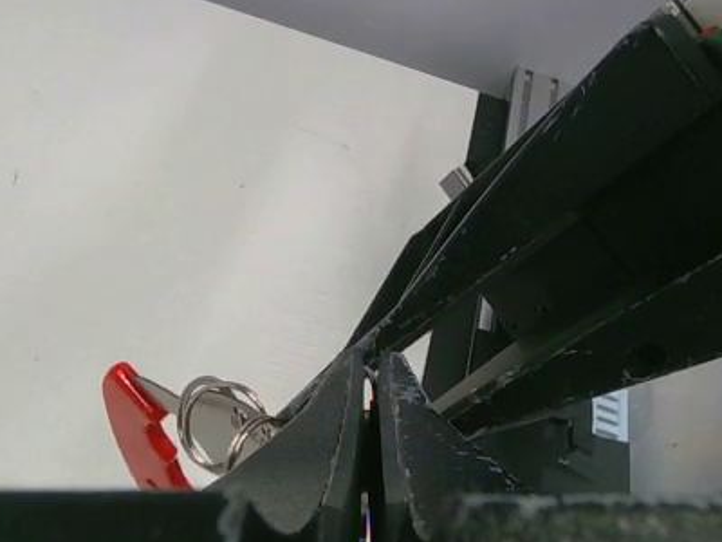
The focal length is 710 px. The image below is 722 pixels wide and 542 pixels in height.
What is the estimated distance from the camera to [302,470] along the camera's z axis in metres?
0.085

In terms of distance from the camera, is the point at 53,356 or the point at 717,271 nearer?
the point at 717,271

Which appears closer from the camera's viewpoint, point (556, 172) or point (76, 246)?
point (556, 172)

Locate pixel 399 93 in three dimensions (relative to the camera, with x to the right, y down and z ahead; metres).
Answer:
(0.039, -0.175, 0.703)

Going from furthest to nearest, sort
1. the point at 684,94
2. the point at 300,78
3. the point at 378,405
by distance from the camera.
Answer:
1. the point at 300,78
2. the point at 684,94
3. the point at 378,405

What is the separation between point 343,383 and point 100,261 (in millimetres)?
448

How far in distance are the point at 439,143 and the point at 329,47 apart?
6.09 inches

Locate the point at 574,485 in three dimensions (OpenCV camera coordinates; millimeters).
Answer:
(152, 152, 494)

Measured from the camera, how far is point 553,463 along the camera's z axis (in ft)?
1.641

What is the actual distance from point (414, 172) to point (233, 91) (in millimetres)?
182

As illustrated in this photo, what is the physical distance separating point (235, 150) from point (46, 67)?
0.182 meters

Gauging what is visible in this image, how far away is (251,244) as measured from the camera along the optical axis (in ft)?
1.851

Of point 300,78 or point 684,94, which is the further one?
point 300,78

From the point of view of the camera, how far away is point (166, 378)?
0.486 metres

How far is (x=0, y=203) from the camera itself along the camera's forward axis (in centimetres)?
53.8

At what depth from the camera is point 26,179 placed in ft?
1.819

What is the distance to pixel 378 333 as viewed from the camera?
0.170m

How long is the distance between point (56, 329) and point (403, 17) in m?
0.474

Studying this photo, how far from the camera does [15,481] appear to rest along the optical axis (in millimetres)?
429

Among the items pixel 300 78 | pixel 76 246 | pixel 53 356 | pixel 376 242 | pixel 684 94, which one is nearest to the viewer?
pixel 684 94

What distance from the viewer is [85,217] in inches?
21.51

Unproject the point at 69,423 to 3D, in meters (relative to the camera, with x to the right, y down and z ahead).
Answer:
(-0.187, 0.098, 0.455)

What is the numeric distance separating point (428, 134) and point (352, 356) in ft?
1.841
